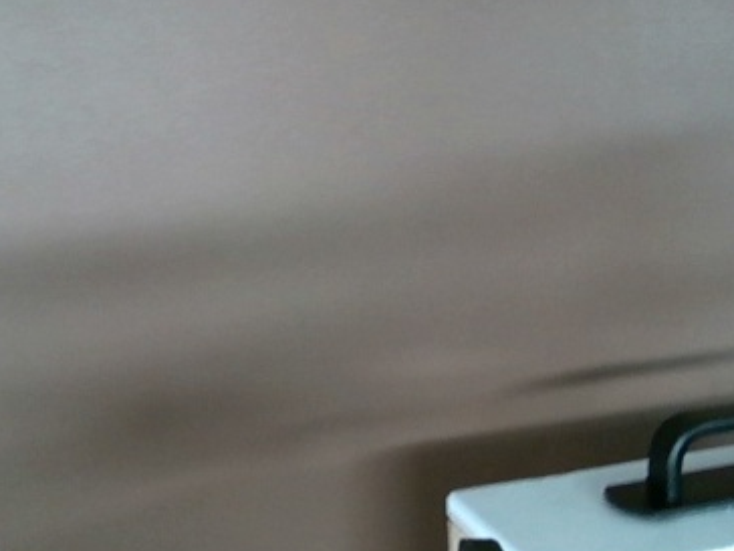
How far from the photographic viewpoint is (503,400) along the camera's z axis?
0.48m

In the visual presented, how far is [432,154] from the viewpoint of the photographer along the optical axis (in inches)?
17.18

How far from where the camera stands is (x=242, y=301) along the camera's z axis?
0.41 metres

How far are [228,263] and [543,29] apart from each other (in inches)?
8.63

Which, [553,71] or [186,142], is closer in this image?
[186,142]

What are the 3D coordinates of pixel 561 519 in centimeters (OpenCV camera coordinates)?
(7.9, 10.1, 33.5)

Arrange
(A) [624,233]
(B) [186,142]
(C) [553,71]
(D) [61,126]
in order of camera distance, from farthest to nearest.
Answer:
(A) [624,233] → (C) [553,71] → (B) [186,142] → (D) [61,126]

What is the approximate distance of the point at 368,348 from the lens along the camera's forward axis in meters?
0.44

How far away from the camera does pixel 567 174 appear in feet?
1.54

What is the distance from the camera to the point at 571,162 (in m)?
0.47

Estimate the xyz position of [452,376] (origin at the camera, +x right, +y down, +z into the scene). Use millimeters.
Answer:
(49, 59, 465)

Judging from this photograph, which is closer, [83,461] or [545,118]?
[83,461]

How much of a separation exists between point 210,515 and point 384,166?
0.21 metres

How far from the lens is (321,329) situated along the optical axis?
1.413ft

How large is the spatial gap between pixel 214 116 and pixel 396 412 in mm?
196

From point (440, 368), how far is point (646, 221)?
15.7 cm

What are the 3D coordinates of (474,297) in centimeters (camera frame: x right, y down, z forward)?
(6.1, 1.3, 46.1)

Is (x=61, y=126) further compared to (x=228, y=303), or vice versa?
(x=228, y=303)

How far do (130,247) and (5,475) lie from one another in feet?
0.44

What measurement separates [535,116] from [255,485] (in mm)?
261

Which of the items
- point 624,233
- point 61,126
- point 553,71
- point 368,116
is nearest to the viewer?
point 61,126

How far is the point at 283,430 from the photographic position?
17.05 inches

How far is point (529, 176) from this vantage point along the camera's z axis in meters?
0.46
